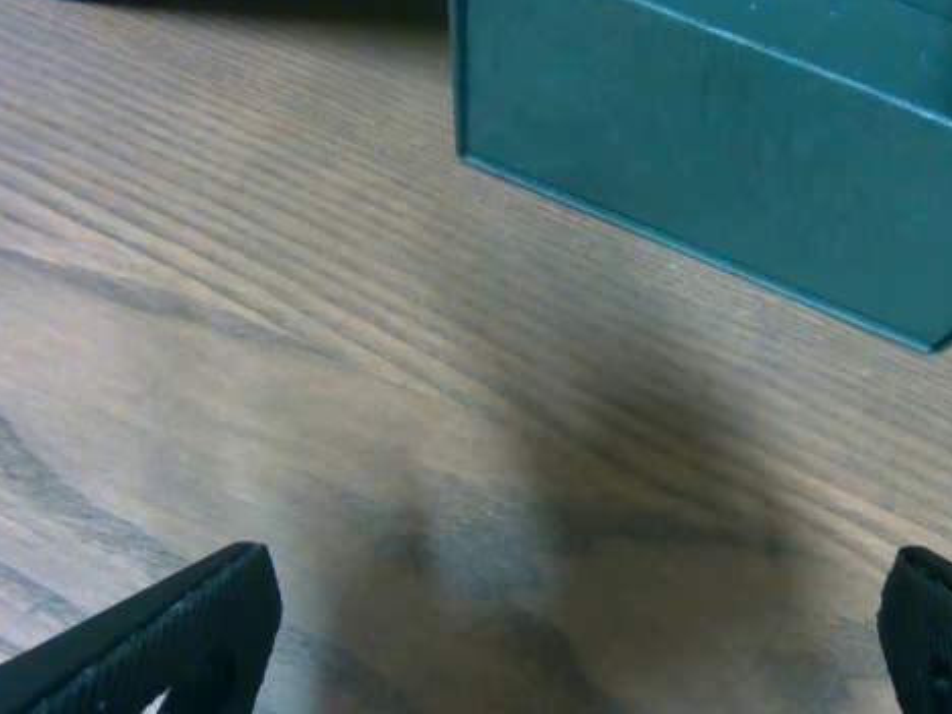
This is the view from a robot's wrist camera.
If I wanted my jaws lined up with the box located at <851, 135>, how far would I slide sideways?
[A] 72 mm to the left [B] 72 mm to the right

[B] 72 mm to the right

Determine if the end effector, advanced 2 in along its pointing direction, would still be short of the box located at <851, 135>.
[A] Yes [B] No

[A] Yes

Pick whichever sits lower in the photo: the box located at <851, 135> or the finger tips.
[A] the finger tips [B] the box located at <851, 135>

[A] the finger tips

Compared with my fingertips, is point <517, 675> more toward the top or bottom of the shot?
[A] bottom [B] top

[A] bottom

